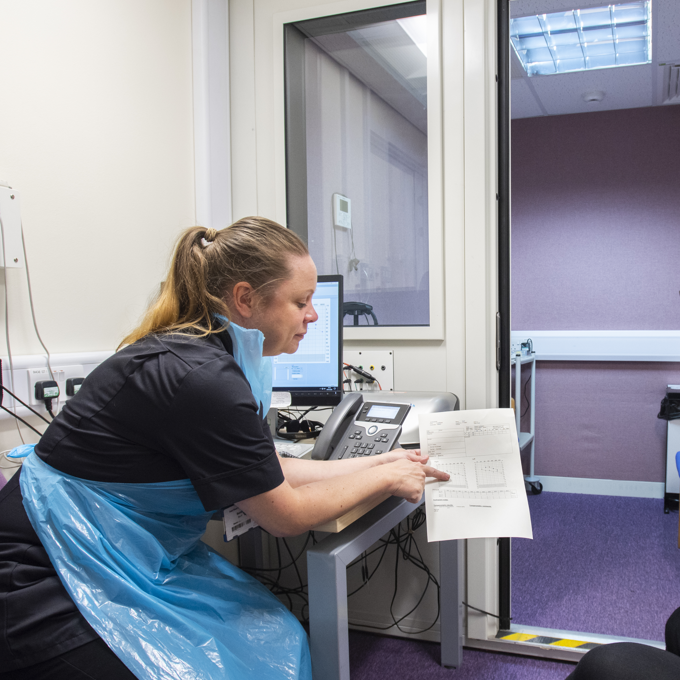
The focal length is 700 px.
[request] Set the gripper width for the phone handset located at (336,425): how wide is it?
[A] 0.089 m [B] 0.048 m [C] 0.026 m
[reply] [B] 0.048 m
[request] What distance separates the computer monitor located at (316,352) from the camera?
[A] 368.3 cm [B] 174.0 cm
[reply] [B] 174.0 cm
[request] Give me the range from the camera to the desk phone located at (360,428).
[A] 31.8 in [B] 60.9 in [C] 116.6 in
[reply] [B] 60.9 in
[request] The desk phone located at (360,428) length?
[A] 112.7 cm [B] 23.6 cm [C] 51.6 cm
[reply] [B] 23.6 cm
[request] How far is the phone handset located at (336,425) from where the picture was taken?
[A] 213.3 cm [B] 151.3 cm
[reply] [B] 151.3 cm
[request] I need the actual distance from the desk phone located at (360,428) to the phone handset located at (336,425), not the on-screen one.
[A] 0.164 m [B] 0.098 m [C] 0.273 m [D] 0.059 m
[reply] [D] 0.059 m
